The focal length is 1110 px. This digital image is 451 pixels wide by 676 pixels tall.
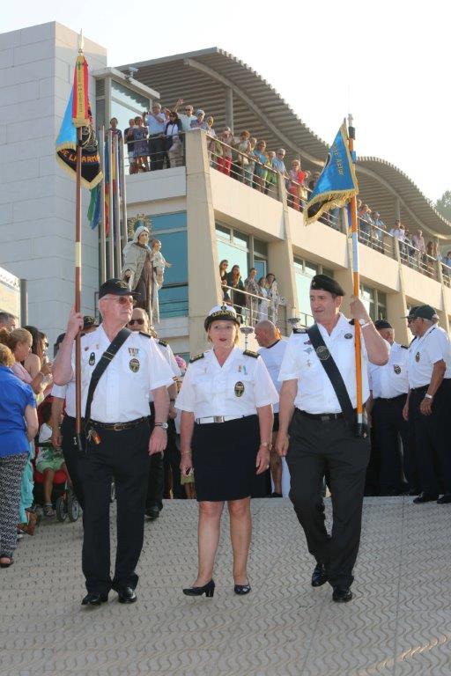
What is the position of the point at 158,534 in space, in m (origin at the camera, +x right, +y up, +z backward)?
(-0.57, -1.68, -9.48)

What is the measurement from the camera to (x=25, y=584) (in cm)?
785

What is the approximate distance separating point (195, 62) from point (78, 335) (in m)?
21.9

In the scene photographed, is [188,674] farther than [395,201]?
No

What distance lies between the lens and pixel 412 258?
128 feet

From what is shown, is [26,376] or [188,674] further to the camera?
[26,376]

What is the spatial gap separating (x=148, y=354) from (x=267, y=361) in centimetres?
507

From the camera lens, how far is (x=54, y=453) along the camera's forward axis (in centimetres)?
1059

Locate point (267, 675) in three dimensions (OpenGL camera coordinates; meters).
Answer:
(0.20, -1.60, -5.28)

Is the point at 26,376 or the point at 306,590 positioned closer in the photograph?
the point at 306,590

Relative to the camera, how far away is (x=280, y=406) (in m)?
7.11

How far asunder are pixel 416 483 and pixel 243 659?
21.5 feet

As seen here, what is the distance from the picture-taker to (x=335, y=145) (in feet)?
26.6

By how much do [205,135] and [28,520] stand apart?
1648 cm

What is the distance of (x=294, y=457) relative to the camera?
699 centimetres

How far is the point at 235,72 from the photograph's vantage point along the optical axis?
95.3 feet

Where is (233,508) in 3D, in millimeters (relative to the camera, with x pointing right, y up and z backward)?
(54, -1092, -7125)

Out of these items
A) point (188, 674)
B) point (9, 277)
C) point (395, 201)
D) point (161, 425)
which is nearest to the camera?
point (188, 674)

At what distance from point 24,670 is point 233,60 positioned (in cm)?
2422

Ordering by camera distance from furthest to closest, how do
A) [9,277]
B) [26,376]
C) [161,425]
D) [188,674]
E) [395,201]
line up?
[395,201] > [9,277] > [26,376] > [161,425] > [188,674]

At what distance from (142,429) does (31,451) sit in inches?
94.3

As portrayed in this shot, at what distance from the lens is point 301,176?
29625 millimetres

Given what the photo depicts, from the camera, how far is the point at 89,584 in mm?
6883
